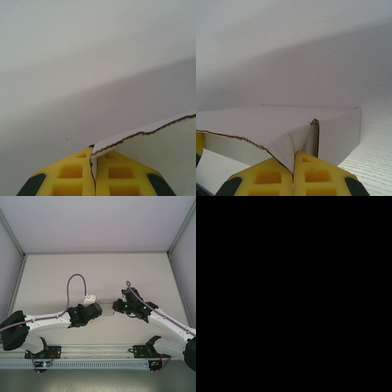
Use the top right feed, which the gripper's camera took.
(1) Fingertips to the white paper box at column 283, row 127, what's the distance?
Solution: 0.020 meters
